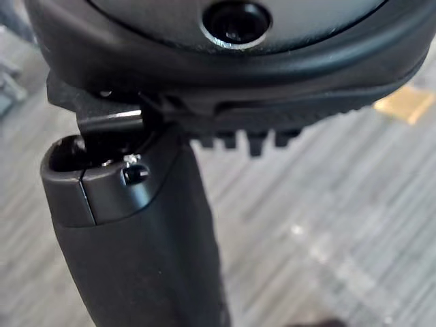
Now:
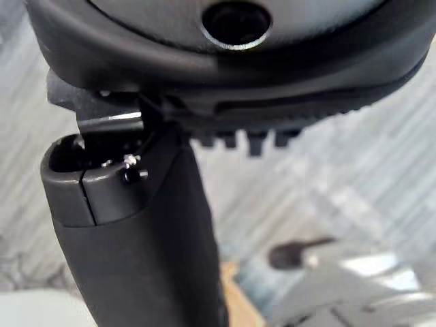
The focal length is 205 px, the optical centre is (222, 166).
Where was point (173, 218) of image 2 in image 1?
on the gripper
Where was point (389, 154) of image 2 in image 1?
[388, 224]
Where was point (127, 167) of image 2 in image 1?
on the gripper
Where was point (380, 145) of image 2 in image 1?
[378, 214]
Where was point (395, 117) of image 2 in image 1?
[390, 186]
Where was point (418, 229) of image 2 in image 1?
[428, 309]
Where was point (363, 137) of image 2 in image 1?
[360, 205]
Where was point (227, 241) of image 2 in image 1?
hidden
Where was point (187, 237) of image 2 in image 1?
on the gripper
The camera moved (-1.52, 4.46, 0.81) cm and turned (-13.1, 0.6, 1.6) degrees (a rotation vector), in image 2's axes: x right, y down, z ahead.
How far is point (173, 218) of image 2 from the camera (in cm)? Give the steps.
In image 1: it moves with the camera, so can't triangulate
Depth ≈ 6.6 cm
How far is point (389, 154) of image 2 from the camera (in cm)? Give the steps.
In image 1: (388, 224)
Lens distortion: small
Corrected for the turn = (388, 224) rotated by (13.1, -0.6, -1.6) degrees = (380, 171)
Disparity in y = 171 - 154 = 17 px
Pixels from centre = 171 - 166 = 5 px
Depth = (focal length * move down - pixels from centre * move ahead) / disparity = (205 * 4.46 - 5 * 0.81) / 17 = (914.3 - 4.05) / 17 = 910.25 / 17 = 53.5 cm
